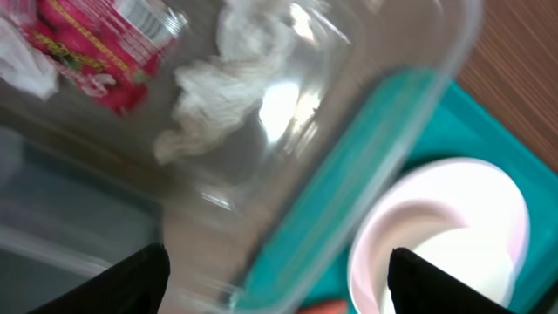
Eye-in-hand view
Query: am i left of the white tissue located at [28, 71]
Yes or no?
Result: no
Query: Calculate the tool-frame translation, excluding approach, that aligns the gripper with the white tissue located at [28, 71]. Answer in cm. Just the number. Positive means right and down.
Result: [-14.1, -4.7]
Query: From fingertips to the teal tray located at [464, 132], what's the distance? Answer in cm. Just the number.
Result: 23.9
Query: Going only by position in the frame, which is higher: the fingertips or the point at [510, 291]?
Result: the fingertips
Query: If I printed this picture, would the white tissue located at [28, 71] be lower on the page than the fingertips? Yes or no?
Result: no
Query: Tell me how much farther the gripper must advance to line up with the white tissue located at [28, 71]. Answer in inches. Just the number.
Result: 3.6
